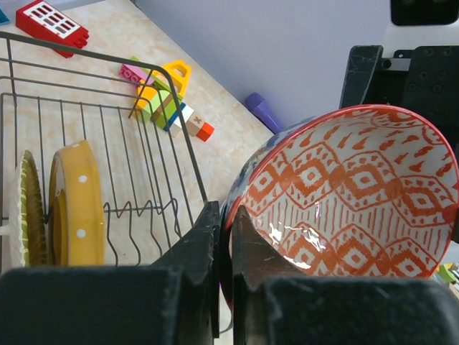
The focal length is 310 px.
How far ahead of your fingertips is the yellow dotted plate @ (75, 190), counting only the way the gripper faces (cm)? around 7.2 cm
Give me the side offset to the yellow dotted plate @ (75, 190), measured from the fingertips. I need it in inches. left by 4.9 in
